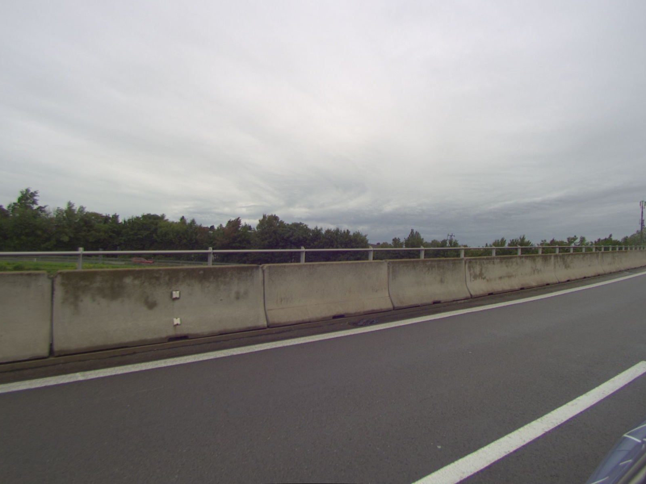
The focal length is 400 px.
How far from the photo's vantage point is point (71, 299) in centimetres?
510

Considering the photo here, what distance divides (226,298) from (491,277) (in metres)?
7.97

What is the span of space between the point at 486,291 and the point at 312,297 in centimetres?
575

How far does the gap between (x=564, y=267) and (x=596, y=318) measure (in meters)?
7.80

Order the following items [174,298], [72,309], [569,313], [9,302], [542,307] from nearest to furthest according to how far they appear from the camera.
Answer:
[9,302] → [72,309] → [174,298] → [569,313] → [542,307]

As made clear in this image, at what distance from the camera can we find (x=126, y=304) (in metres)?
5.48

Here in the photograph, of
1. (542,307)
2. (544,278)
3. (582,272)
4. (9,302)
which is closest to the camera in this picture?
(9,302)

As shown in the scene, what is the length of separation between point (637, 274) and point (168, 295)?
20.7 m

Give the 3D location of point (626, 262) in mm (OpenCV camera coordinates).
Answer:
(15809, 1021, 21299)

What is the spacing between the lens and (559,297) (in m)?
11.0

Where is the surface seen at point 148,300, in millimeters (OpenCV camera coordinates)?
(-2482, 793, 5649)

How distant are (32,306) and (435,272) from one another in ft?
25.7

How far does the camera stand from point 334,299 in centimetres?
766

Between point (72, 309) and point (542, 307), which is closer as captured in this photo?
point (72, 309)

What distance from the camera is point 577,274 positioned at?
50.8ft

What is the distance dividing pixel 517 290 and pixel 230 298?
29.7 ft

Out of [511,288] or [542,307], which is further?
[511,288]

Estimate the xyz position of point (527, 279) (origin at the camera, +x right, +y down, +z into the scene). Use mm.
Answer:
(6372, 1125, 12660)

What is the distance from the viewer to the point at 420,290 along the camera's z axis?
30.1 feet

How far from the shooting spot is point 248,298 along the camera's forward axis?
657 centimetres

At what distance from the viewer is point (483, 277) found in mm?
11023

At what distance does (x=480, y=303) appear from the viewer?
393 inches

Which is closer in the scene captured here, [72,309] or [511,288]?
[72,309]
